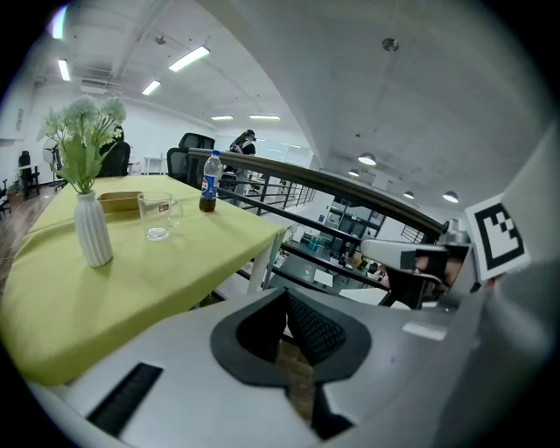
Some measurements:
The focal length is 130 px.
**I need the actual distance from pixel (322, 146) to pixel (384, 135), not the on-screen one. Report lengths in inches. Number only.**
74.7

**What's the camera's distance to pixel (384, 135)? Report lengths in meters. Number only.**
2.632

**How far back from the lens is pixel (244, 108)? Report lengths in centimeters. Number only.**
365.2

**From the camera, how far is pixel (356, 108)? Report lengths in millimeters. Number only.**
2087

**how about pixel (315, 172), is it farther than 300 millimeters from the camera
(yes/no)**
Yes.

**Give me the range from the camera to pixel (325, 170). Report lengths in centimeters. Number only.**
637.9

